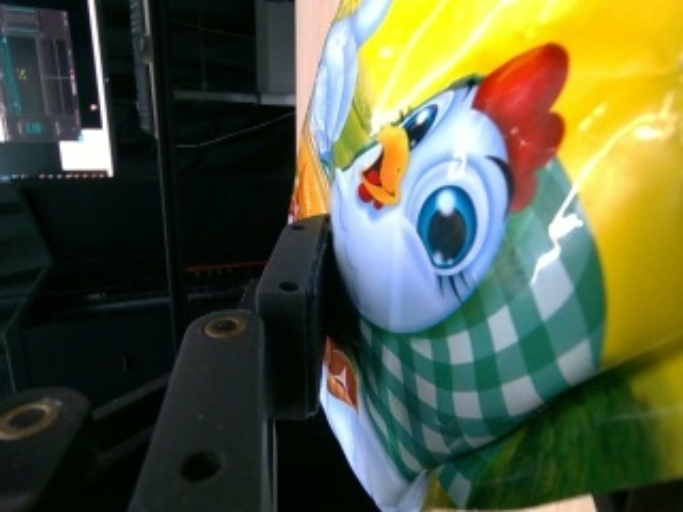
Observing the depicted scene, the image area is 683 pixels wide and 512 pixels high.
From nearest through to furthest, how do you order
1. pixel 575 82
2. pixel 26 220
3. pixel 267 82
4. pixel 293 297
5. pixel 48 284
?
pixel 575 82
pixel 293 297
pixel 267 82
pixel 48 284
pixel 26 220

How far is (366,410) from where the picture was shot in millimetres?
93

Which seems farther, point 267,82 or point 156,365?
point 156,365

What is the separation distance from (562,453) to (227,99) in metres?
1.665

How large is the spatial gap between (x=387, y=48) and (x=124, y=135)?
6.731 feet

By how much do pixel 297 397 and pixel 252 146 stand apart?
1.922m

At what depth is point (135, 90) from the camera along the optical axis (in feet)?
6.169

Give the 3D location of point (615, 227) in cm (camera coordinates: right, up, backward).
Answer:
(2.7, 0.3, -4.4)

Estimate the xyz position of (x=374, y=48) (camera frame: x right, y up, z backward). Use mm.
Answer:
(6, 34, -76)

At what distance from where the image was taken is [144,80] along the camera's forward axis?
168.2 centimetres

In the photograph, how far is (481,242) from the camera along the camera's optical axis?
2.32 inches

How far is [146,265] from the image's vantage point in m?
2.089

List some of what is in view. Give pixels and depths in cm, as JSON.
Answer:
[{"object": "cartoon chicken", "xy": [447, 214], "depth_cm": 6.3}, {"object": "lit monitor", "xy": [37, 90], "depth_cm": 168.7}]

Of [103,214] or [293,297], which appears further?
[103,214]

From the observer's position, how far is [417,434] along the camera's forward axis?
77 millimetres

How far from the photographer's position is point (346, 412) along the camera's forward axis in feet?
0.332

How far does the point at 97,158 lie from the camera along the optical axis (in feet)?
5.837

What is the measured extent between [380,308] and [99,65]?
6.537 feet
